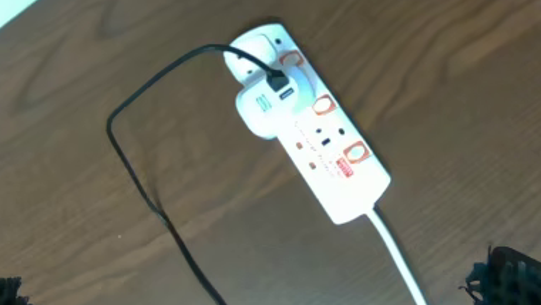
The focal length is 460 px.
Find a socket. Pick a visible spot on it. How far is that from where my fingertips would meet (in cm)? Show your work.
Where the fingertips would meet: pixel (232, 303), depth ≈ 9.5 cm
Socket: pixel (331, 154), depth ≈ 42.2 cm
Ahead = object depth − fingertip depth = 42.2 − 9.5 = 32.7 cm
Right of the fingertips ≈ 8.9 cm
Down from the fingertips ≈ -1.5 cm
Distance = √(ahead² + right² + down²) = √(32.7² + 8.9² + (-1.5)²) = 33.9 cm
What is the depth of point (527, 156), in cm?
40.2
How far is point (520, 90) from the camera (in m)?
0.410
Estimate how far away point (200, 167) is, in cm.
48.1
